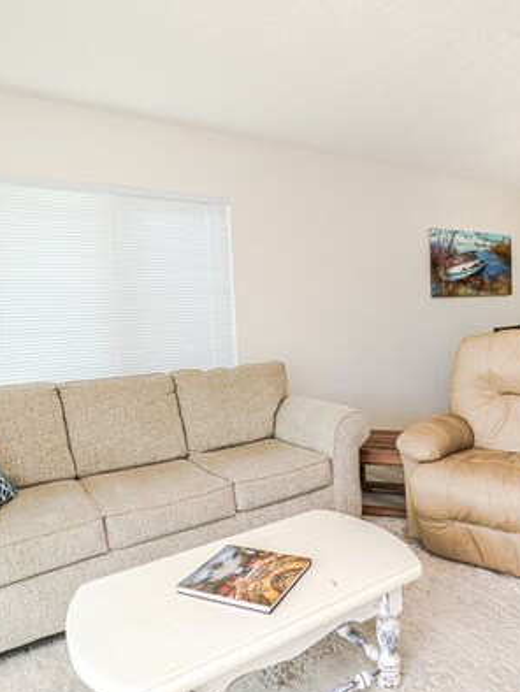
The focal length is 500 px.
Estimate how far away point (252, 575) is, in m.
1.450
